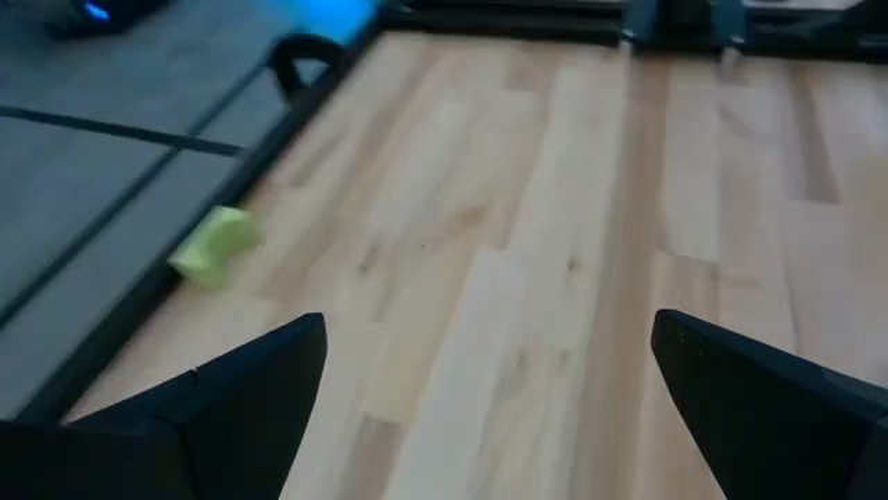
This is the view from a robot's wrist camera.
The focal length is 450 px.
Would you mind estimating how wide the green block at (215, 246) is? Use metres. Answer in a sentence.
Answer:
A gripper closing on the green block at (215, 246) needs an opening of about 0.039 metres.
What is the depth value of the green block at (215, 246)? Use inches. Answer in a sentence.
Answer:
In camera coordinates, the green block at (215, 246) has a depth of 14.3 inches.
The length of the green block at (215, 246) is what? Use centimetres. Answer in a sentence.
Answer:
The real-world length of the green block at (215, 246) comes to approximately 7.1 centimetres.
